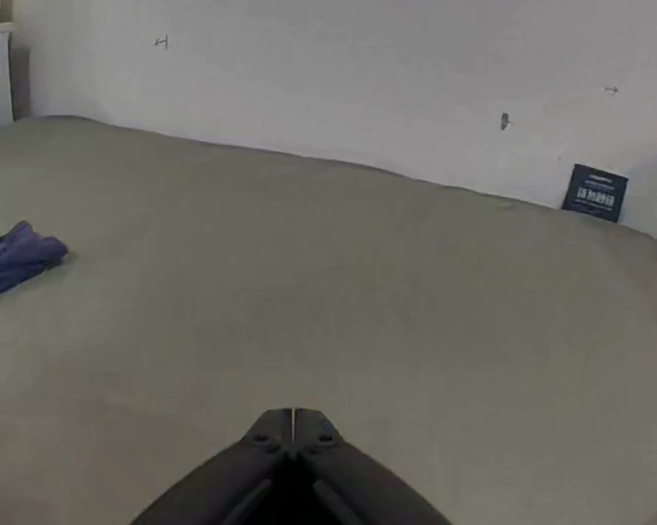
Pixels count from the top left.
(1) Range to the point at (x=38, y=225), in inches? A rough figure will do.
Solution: 21 in
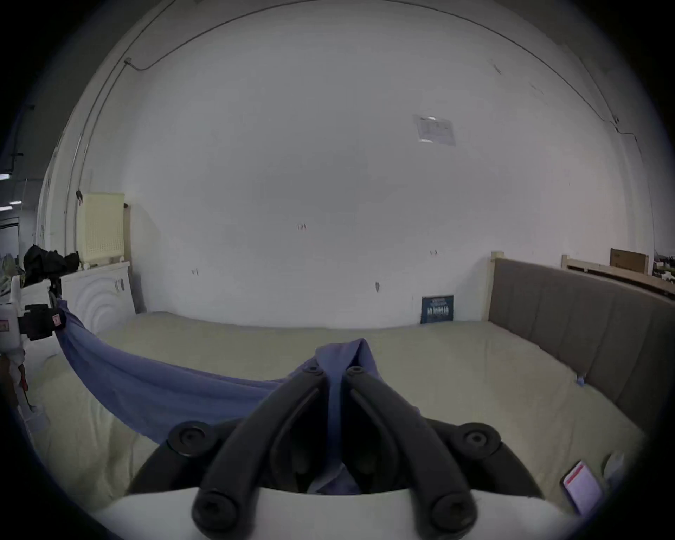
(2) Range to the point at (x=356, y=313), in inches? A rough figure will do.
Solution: 36 in
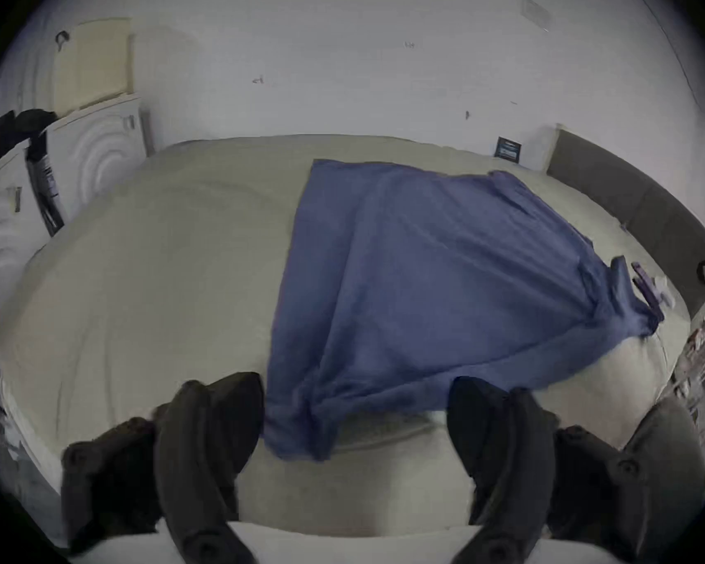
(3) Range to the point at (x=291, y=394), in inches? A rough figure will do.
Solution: 6 in
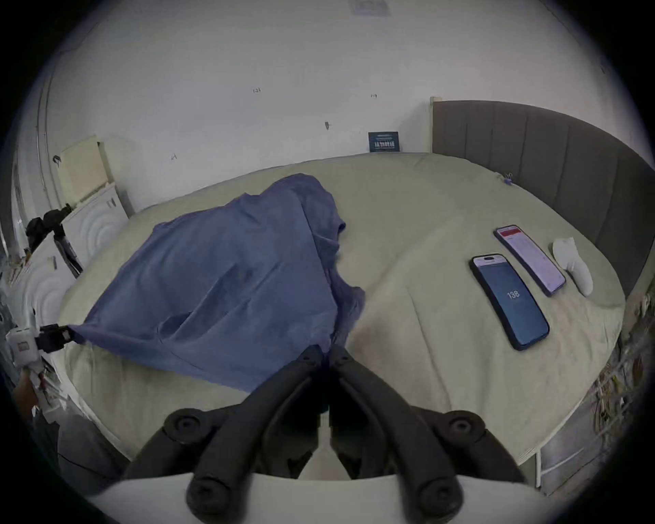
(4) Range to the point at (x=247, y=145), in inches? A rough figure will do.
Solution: 35 in
